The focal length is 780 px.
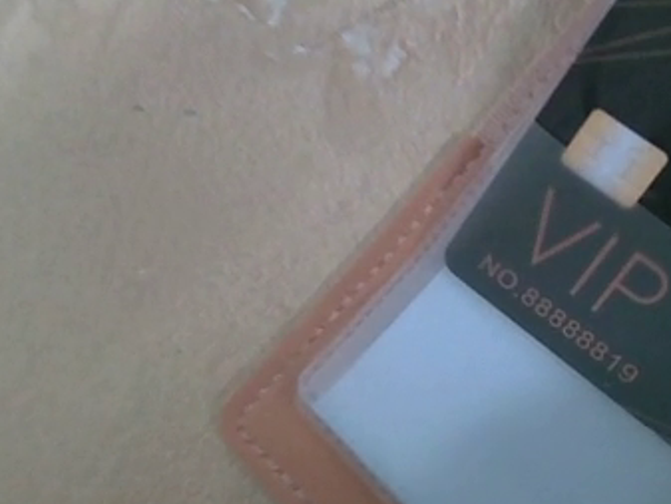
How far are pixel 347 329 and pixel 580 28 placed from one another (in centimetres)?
5.7

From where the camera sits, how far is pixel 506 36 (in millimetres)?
116

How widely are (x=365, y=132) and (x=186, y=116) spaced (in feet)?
0.099

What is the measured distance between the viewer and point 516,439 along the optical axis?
0.106 m

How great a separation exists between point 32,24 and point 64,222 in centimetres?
3.6

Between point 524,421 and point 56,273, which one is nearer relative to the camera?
point 524,421

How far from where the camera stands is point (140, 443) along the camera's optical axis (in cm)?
12.4

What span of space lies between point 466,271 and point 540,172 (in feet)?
0.056

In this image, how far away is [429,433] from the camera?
4.28 inches

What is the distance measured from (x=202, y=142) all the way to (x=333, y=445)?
5.1 centimetres

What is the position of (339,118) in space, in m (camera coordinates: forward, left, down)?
(0.121, -0.001, -0.021)

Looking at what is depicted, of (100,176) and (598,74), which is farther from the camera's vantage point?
(100,176)

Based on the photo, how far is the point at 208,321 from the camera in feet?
0.404

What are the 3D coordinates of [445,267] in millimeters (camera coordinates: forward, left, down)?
(110, -15, 2)

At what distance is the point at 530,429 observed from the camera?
0.348 feet

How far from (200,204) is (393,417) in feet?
0.147

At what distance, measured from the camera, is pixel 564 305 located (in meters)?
0.105

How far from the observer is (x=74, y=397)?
127 millimetres

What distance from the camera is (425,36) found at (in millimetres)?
119

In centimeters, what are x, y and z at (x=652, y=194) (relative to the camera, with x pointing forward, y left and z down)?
(10.2, -4.2, -0.8)
